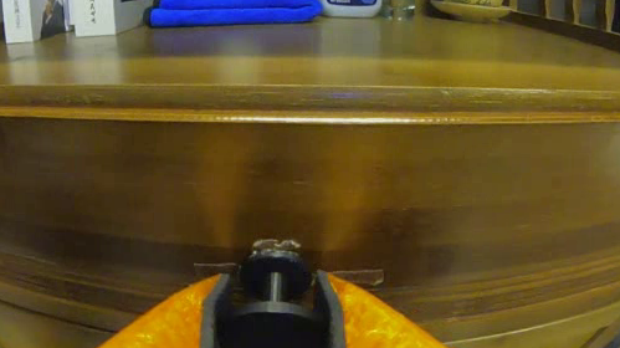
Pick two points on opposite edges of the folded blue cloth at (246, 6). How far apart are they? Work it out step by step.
Physical size ≈ 13.4 cm
Edges: (151, 9), (322, 5)
Apparent size = √((322 - 151)² + (9 - 5)²) = 171 px
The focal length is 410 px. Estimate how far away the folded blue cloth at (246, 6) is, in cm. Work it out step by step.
Depth = focal length · physical size / apparent size = 410 · 13.4 / 171 = 32.1 cm
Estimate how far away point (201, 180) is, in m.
0.133
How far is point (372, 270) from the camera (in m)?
0.143
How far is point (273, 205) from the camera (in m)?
0.135
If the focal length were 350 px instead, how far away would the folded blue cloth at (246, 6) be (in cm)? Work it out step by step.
Depth = focal length · physical size / apparent size = 350 · 13.4 / 171 = 27.4 cm
